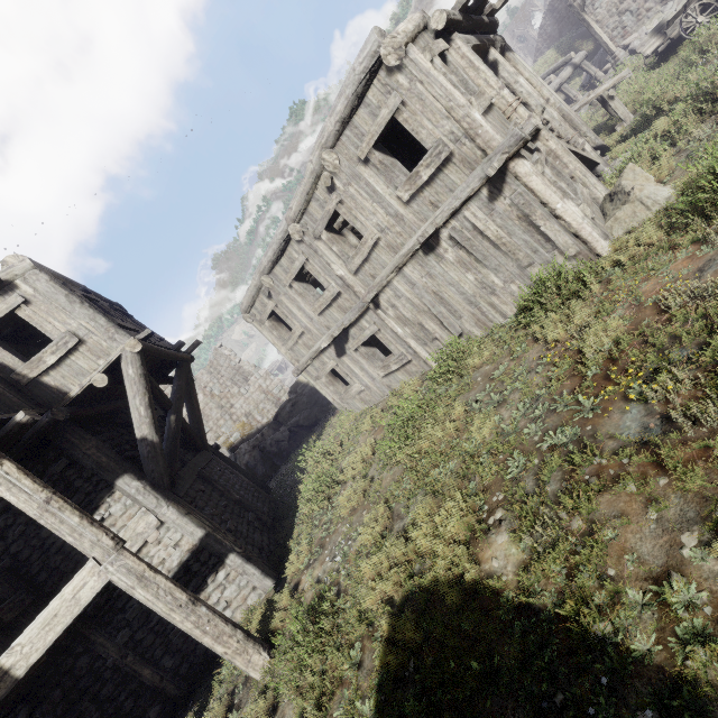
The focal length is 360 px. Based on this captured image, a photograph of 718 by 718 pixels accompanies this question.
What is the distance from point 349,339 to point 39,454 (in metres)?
7.62

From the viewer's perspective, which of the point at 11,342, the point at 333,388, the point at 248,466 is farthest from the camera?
the point at 248,466

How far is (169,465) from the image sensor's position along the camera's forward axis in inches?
325

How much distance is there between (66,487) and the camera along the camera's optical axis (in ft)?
24.1

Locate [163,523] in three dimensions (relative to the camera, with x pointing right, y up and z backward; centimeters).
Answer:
(-417, -350, -764)

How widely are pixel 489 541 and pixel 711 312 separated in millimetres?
3431

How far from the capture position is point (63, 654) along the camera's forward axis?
705 centimetres

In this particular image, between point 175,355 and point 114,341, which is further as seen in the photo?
point 175,355

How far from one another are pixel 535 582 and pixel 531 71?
43.0 feet

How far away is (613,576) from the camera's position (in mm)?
2809

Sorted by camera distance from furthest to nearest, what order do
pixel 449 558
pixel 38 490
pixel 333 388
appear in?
pixel 333 388, pixel 38 490, pixel 449 558

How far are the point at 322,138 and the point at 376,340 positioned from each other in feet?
30.3

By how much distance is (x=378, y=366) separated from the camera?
1094 cm

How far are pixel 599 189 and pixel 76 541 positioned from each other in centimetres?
1160

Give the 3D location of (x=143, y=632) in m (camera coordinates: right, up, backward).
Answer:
(-4.43, -5.61, -7.37)

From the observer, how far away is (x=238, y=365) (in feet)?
88.6

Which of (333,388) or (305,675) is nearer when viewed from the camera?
(305,675)

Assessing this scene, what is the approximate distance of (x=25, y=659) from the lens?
510 centimetres

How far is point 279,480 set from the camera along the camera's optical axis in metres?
15.2

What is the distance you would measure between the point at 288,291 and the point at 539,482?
8774mm

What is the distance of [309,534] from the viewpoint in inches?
332

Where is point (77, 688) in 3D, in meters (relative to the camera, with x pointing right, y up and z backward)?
(-5.53, -6.48, -7.07)
